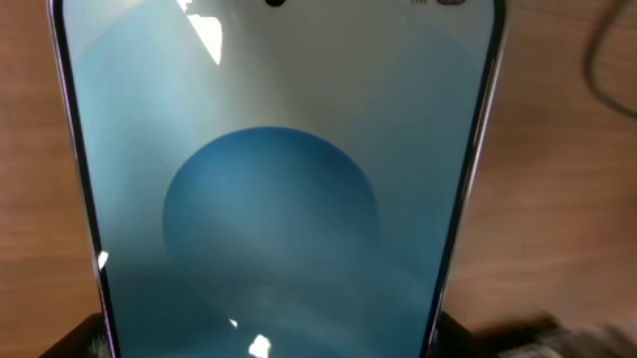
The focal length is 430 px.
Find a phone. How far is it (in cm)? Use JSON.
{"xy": [277, 79], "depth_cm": 6.8}
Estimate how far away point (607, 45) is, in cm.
24.3
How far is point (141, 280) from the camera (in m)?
0.083
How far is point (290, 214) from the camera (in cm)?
7.7
